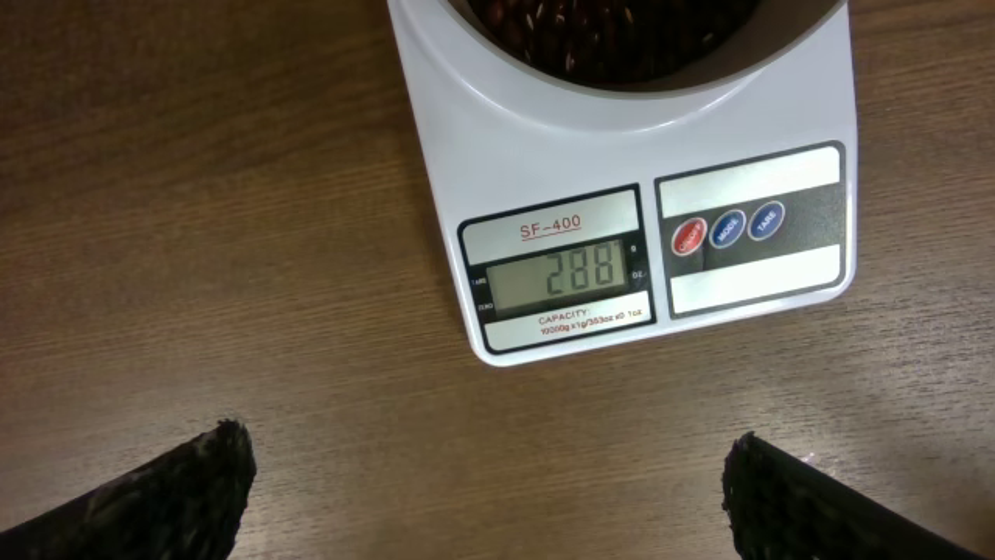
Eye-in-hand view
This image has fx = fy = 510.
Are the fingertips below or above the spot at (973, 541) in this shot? The fingertips appear above the spot at (973, 541) in the shot.
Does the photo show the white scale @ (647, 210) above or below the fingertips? The white scale @ (647, 210) appears above the fingertips in the photo.
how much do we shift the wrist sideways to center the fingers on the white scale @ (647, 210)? Roughly 55 mm to the right.
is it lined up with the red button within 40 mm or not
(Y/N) N
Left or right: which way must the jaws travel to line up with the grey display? The grey display? right.
